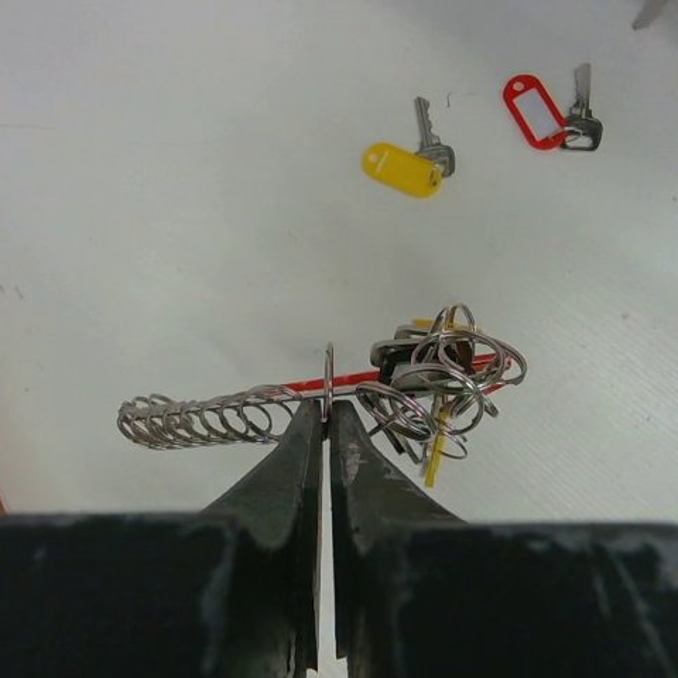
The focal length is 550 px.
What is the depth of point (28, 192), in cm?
36.3
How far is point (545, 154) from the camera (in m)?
0.31
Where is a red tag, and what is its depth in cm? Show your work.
Location: (534, 112)
Opposite edges: (517, 123), (553, 102)
Size in pixels = √((553 - 517)² + (123 - 102)²) = 42 px
True size ≈ 2.4 cm
Distance = focal length · true size / size in pixels = 550 · 2.4 / 42 = 31.4 cm
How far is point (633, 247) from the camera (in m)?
0.30
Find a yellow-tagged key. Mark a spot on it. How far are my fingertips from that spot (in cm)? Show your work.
Where the fingertips would meet: at (325, 409), depth ≈ 14.9 cm
Yellow-tagged key: at (393, 165), depth ≈ 32.2 cm
Ahead = object depth - fingertip depth = 32.2 - 14.9 = 17.3 cm
Right of the fingertips ≈ 3.7 cm
Down from the fingertips ≈ -12.0 cm
Total distance = √(ahead² + right² + down²) = √(17.3² + 3.7² + (-12.0)²) = 21.4 cm
